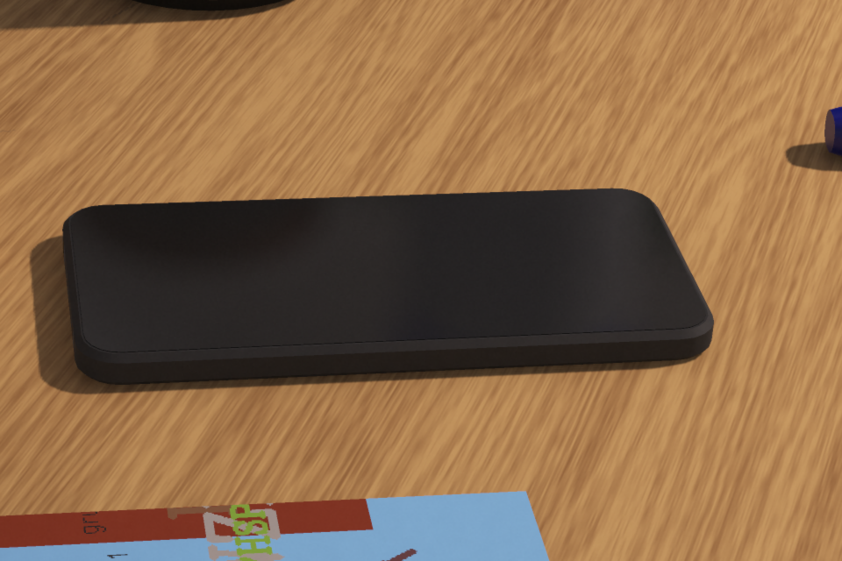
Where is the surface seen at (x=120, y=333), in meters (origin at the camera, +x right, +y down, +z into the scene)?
(-0.066, 0.012, 0.578)

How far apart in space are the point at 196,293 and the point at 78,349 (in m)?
0.034

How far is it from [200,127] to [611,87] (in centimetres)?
11.5

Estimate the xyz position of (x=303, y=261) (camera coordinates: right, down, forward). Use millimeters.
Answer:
(-27, -4, 610)

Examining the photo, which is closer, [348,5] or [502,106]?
[502,106]

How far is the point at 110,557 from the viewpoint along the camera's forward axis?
495 mm

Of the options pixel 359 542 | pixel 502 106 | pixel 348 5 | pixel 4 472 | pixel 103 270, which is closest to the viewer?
pixel 359 542

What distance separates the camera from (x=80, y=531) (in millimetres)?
502

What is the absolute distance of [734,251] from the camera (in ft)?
2.108

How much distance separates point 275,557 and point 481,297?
0.396 feet

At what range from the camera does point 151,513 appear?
50.8 cm

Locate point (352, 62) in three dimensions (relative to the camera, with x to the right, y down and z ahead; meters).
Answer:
(-0.019, -0.060, 0.722)

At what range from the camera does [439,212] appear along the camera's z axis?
2.080 feet

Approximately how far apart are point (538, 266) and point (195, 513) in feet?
0.446

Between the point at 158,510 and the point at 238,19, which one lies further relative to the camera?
the point at 238,19

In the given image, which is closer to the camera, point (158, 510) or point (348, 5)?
point (158, 510)

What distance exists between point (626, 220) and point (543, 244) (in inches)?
0.99

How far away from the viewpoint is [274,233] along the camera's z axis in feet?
2.036

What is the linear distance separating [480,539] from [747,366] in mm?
114

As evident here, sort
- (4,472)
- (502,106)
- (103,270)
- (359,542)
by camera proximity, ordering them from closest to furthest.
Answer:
1. (359,542)
2. (4,472)
3. (103,270)
4. (502,106)

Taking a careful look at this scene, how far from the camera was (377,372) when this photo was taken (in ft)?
1.919

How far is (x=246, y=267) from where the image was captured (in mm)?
606

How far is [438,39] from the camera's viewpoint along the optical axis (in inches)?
29.02
